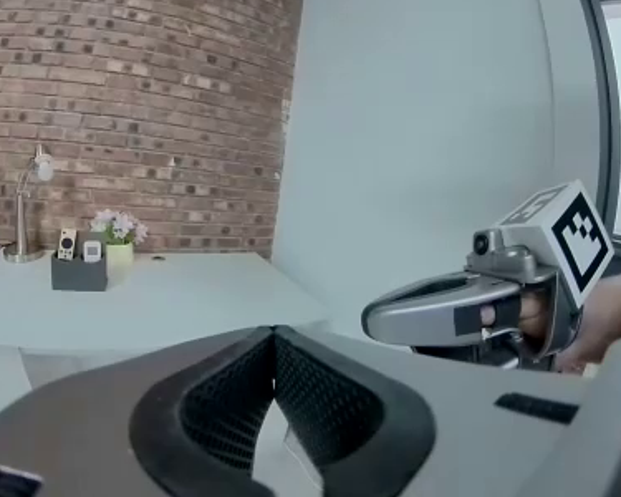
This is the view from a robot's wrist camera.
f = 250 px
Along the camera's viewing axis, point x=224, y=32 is 32.1in out.
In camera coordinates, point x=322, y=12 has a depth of 35.5in.
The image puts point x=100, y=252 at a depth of 23.2in.
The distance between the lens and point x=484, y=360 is 7.5in.
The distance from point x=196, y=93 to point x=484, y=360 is 45.9in.
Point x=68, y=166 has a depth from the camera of 25.5in.
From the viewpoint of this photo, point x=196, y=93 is 33.4in away.
